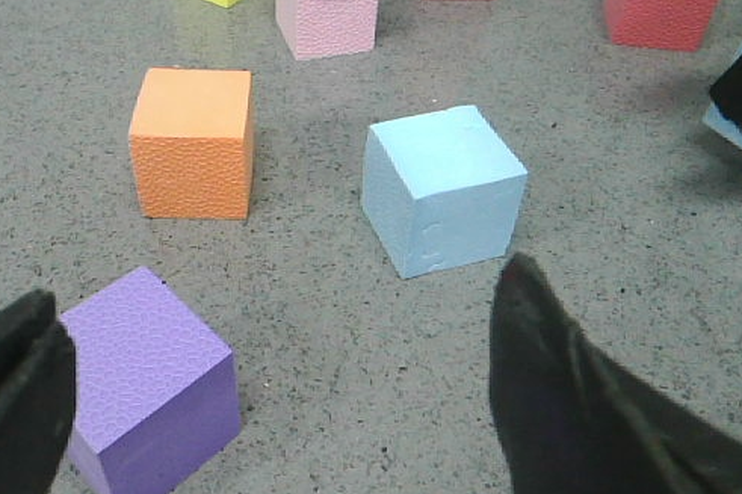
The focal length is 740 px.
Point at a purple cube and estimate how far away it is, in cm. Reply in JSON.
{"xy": [157, 410], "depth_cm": 26.4}
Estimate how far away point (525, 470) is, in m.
0.099
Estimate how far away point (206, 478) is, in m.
0.306
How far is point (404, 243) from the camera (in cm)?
37.0
